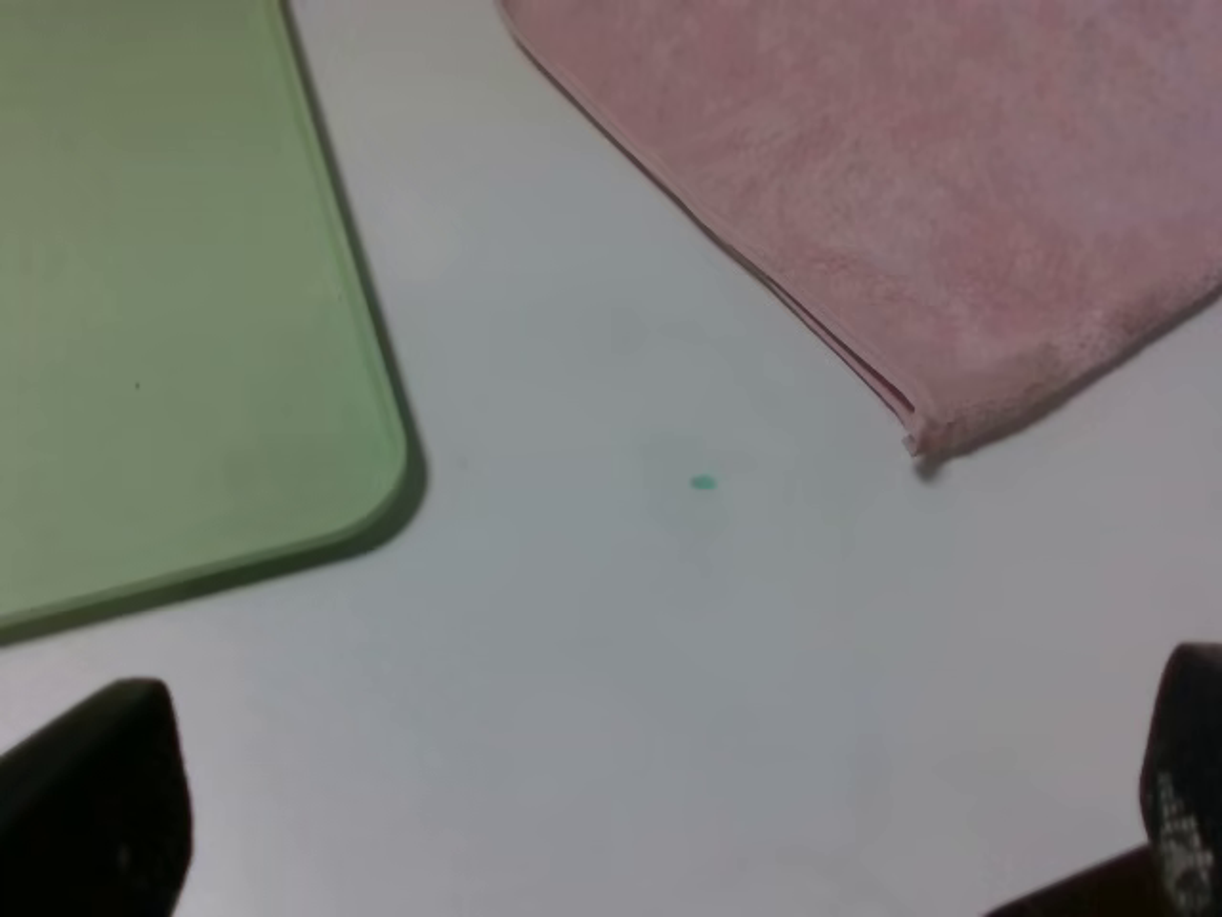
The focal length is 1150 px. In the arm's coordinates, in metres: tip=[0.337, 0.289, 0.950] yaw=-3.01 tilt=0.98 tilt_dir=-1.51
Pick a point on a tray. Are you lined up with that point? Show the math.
Tray: pixel (174, 287)
Spot straight below the gripper: below the image
Gap right in the image ≈ -0.147 m
Gap up in the image ≈ 0.258 m
Image right, in the arm's axes = (cos(yaw), sin(yaw)) = (cos(-3.01), sin(-3.01)) = (-0.991, -0.131)
Image up, in the arm's axes = (-sin(yaw), cos(yaw)) = (0.131, -0.991)
Move = gap right × image right + gap up × image up = -0.147 × (-0.991, -0.131) + 0.258 × (0.131, -0.991) = (0.179, -0.236) m
Goal = tip + move = (0.337, 0.289) + (0.179, -0.236) = (0.516, 0.053) m
Distance to move = √(0.179² + (-0.236)²) = 0.296 m
Lined up (within 0.02 m)? 0.296 ≥ 0.02, so no
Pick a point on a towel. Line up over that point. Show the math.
Towel: pixel (917, 172)
Spot straight below the gripper: below the image
Gap right in the image ≈ 0.150 m
Gap up in the image ≈ 0.330 m
Image right, in the arm's axes = (cos(yaw), sin(yaw)) = (cos(-3.01), sin(-3.01)) = (-0.991, -0.131)
Image up, in the arm's axes = (-sin(yaw), cos(yaw)) = (0.131, -0.991)
Move = gap right × image right + gap up × image up = 0.150 × (-0.991, -0.131) + 0.330 × (0.131, -0.991) = (-0.105, -0.347) m
Goal = tip + move = (0.337, 0.289) + (-0.105, -0.347) = (0.232, -0.058) m
Distance to move = √((-0.105)² + (-0.347)²) = 0.363 m
Lined up before moving (within 0.02 m)? 0.363 ≥ 0.02, so no
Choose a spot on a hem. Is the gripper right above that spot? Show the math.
Hem: pixel (764, 277)
Spot straight below the gripper: below the image
Gap right in the image ≈ 0.082 m
Gap up in the image ≈ 0.275 m
Image right, in the arm's axes = (cos(yaw), sin(yaw)) = (cos(-3.01), sin(-3.01)) = (-0.991, -0.131)
Image up, in the arm's axes = (-sin(yaw), cos(yaw)) = (0.131, -0.991)
Move = gap right × image right + gap up × image up = 0.082 × (-0.991, -0.131) + 0.275 × (0.131, -0.991) = (-0.045, -0.283) m
Goal = tip + move = (0.337, 0.289) + (-0.045, -0.283) = (0.292, 0.006) m
Distance to move = √((-0.045)² + (-0.283)²) = 0.287 m
Lined up (within 0.02 m)? 0.287 ≥ 0.02, so no
